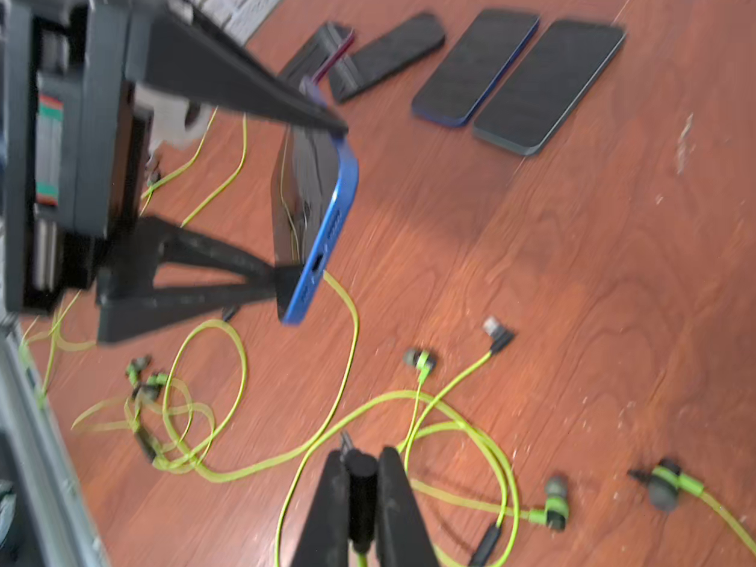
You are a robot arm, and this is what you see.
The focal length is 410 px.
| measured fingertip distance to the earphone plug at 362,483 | 1.6 centimetres |
